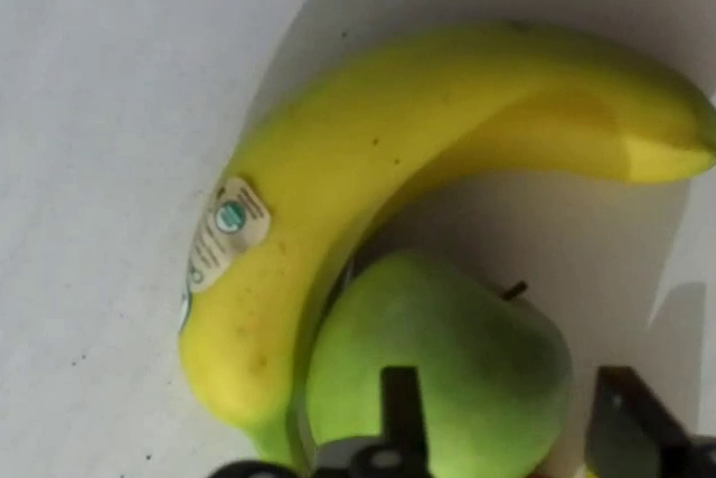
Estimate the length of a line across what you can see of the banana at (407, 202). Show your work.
True size ≈ 15.0 cm
Endpoints: (183, 369), (618, 46)
Size in pixels = √((618 − 183)² + (369 − 46)²) = 542 px
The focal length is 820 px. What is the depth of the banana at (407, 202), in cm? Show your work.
Distance = focal length × true size ÷ size in pixels = 820 × 15.0 ÷ 542 = 22.7 cm
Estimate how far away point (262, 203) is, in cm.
20.7
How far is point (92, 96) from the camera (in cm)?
22.0
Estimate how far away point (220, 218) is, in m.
0.207
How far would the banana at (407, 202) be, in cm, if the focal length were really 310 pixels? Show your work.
Distance = focal length × true size ÷ size in pixels = 310 × 15.0 ÷ 542 = 8.6 cm
